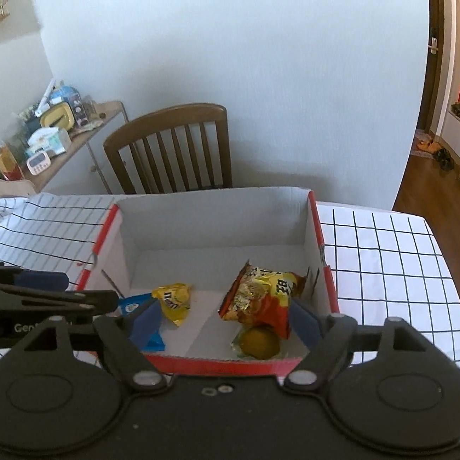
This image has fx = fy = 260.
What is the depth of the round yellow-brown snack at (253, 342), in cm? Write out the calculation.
Actual size ≈ 5.0 cm
Endpoints: (236, 342), (280, 342)
Apparent size = 280 - 236 = 44 px
Depth = focal length × actual size / apparent size = 260 × 5.0 / 44 = 29.5 cm
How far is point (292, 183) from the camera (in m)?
1.193
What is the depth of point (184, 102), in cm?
97.1
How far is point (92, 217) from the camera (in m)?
0.516
